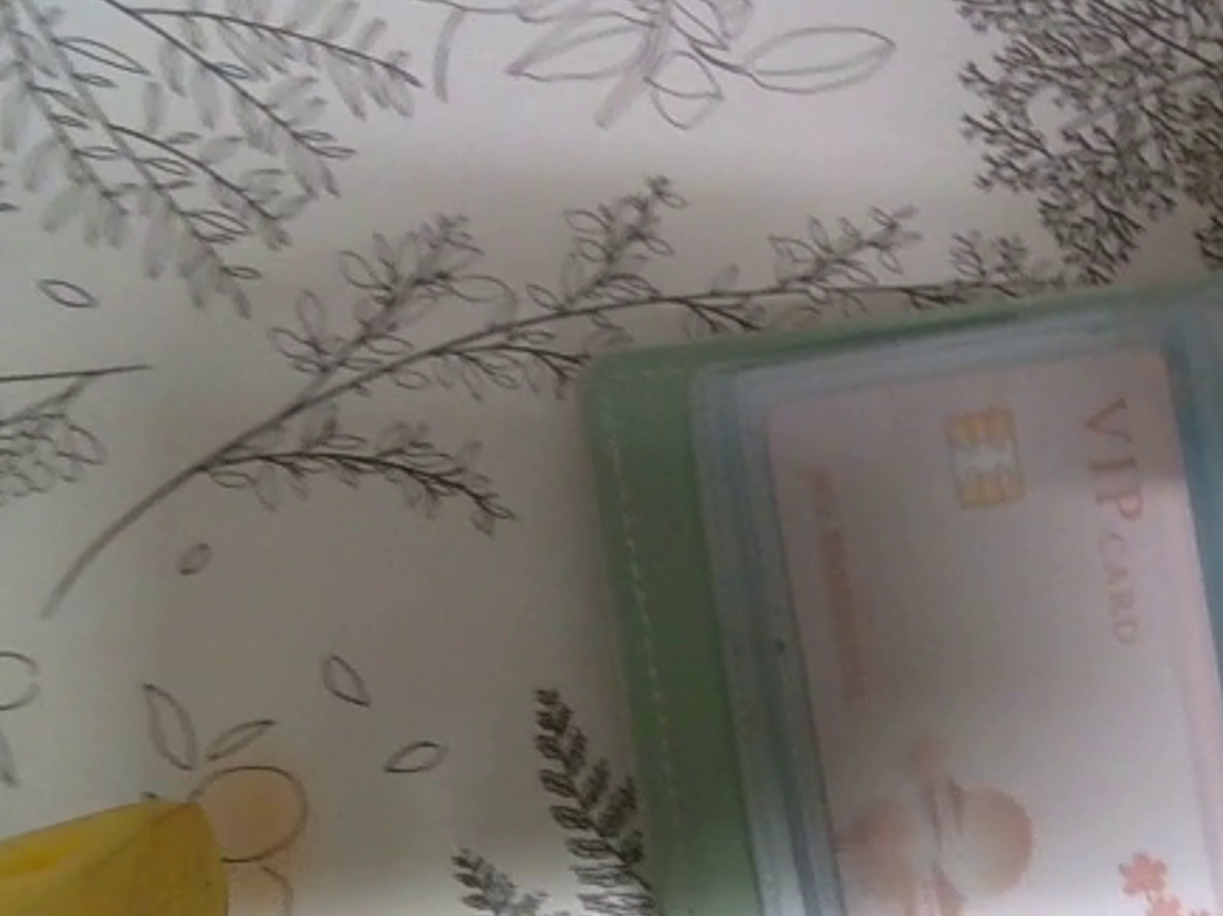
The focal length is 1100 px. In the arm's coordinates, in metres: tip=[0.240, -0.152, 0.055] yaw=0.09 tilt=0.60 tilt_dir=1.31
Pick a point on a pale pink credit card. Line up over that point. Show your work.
Pale pink credit card: pixel (1015, 700)
Going straight down, the gripper lands at: (687, 765)
Offset right in the picture ≈ 0.040 m
Offset up in the picture ≈ 0.007 m
Picture right, in the arm's axes = (cos(yaw), sin(yaw)) = (cos(0.09), sin(0.09)) = (0.996, 0.090)
Picture up, in the arm's axes = (-sin(yaw), cos(yaw)) = (-0.090, 0.996)
Move = offset right · picture right + offset up · picture up = 0.040 · (0.996, 0.090) + 0.007 · (-0.090, 0.996) = (0.039, 0.011) m
New position = tip + move = (0.240, -0.152) + (0.039, 0.011) = (0.279, -0.141) m
Distance to move = √(0.039² + 0.011²) = 0.041 m
Lined up already (within 0.02 m)? 0.041 ≥ 0.02, so no
